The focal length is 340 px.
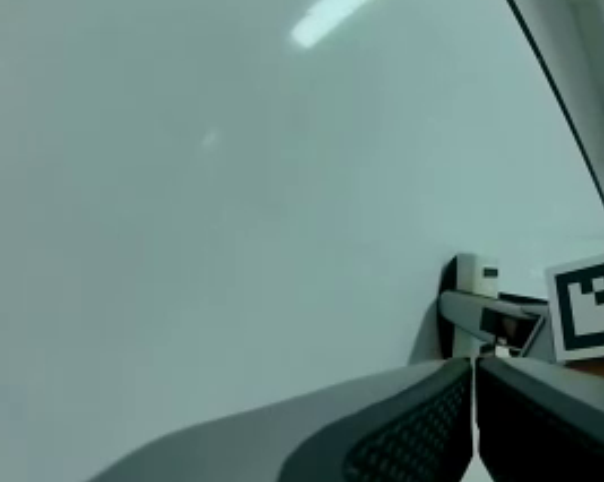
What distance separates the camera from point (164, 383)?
8.04 inches

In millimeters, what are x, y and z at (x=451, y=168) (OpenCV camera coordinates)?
(142, -71, 309)

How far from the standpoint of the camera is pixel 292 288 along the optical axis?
0.786 feet

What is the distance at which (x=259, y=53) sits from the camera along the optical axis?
8.63 inches

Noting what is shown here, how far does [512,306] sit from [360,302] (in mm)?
116

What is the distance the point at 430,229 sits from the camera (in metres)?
0.297

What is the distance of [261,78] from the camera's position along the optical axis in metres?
0.222

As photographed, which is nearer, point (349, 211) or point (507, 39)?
point (349, 211)

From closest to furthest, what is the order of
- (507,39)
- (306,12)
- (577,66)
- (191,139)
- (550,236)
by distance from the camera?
(191,139)
(306,12)
(507,39)
(550,236)
(577,66)

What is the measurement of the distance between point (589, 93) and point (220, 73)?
259.8cm

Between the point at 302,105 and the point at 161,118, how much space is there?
9.1 cm

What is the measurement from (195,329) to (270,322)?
1.81 inches

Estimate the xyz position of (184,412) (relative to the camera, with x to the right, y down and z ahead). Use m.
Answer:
(-0.074, 0.099, 0.209)

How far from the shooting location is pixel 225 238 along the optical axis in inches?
8.63

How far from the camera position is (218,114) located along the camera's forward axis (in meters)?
0.212

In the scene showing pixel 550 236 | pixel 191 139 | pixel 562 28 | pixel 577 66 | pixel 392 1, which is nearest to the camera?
pixel 191 139

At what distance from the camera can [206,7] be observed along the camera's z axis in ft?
0.662

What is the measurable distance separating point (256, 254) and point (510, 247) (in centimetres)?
30.6

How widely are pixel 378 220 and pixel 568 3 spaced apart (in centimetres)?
241.4

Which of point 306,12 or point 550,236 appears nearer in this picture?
point 306,12

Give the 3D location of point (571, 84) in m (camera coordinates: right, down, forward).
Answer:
(1.512, -0.944, 1.446)

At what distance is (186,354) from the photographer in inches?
8.28

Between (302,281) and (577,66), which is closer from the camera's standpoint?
(302,281)
